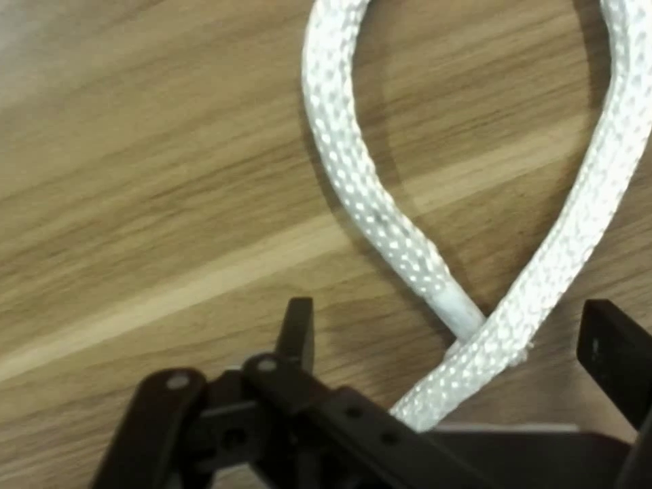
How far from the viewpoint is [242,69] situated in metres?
0.15

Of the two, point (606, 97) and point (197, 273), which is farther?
point (197, 273)

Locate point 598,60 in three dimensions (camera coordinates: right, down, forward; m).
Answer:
(0.080, -0.054, 0.143)

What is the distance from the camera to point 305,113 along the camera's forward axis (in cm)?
15.1

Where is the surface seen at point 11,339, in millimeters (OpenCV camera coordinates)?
(-108, 33, 178)

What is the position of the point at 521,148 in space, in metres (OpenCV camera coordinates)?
(0.061, -0.030, 0.152)

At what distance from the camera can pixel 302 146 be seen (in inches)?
6.07

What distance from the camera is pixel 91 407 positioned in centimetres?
18.5

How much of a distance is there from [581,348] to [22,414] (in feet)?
0.64

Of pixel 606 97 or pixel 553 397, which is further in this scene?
pixel 553 397

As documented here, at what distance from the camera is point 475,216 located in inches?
6.24

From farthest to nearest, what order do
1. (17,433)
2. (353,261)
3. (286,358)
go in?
(17,433) > (353,261) > (286,358)

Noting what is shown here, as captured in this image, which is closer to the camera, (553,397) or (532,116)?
(532,116)

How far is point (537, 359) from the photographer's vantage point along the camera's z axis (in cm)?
17.3

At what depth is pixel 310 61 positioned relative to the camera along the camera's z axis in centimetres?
13.7

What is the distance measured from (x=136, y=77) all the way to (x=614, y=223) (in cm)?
15.5

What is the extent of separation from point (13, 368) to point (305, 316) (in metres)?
0.11

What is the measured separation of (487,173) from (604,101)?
3.8cm

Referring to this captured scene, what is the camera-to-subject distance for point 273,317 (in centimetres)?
17.2

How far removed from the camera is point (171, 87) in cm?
15.1

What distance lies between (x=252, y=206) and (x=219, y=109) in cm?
3.1

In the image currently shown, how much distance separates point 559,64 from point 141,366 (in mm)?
169

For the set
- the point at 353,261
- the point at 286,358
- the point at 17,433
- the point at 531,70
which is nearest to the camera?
the point at 286,358
